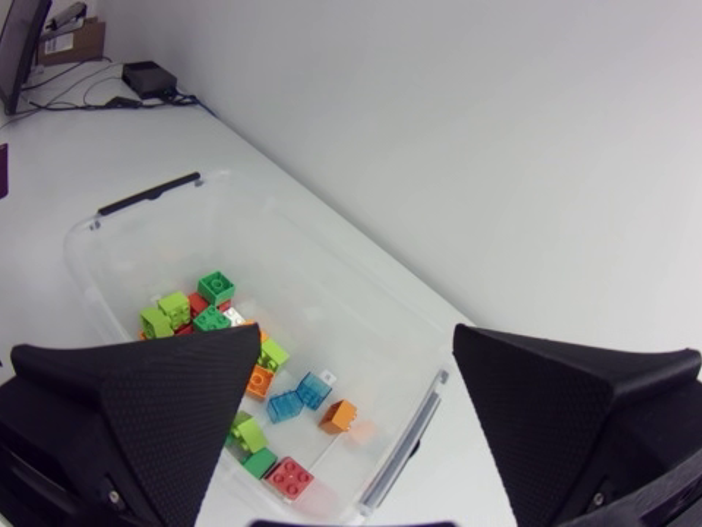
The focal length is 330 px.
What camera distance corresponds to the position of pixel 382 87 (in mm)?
488

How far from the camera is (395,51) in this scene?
447 millimetres

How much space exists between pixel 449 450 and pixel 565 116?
459 mm

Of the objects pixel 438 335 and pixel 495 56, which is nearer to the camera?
pixel 438 335

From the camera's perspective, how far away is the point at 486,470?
0.346m

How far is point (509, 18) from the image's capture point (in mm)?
324

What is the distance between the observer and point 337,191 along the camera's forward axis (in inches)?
24.97

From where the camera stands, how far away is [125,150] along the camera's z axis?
548 mm

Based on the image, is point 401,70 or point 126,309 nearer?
point 126,309

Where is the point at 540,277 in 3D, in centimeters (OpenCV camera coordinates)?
(29.2, 2.5, 45.6)

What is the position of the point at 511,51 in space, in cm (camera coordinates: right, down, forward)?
(21.8, -28.7, 34.8)

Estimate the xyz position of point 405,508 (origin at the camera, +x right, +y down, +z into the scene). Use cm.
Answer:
(5.7, 27.0, 29.0)

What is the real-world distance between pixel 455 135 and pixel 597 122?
21.5cm

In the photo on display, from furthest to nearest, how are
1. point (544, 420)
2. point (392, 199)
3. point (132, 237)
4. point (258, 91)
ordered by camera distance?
1. point (258, 91)
2. point (392, 199)
3. point (132, 237)
4. point (544, 420)

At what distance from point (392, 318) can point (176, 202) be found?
21.8 cm

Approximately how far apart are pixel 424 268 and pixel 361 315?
1.060ft

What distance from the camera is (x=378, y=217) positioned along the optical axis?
60.1 cm

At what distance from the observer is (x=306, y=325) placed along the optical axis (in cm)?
32.6

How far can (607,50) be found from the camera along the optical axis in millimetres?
263

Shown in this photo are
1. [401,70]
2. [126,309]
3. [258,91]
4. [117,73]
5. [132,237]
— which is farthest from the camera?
[117,73]

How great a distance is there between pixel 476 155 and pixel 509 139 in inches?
2.31

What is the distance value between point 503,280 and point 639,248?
23.1 cm

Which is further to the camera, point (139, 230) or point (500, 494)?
point (500, 494)
